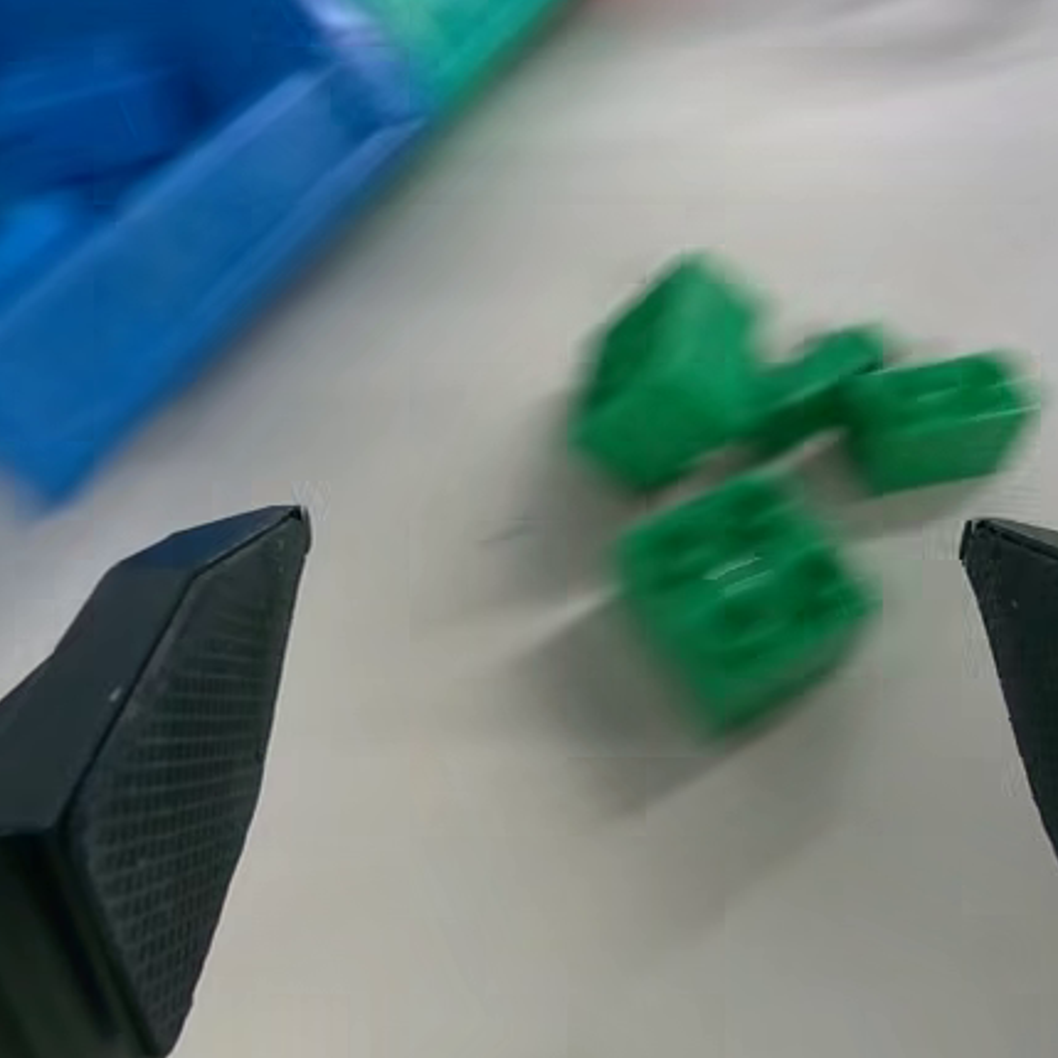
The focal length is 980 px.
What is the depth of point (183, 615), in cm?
7.1
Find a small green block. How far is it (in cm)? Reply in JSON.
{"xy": [741, 585], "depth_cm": 14.9}
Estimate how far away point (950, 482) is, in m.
0.182
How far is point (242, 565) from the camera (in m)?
0.083
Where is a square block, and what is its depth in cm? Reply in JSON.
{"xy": [674, 376], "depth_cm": 16.6}
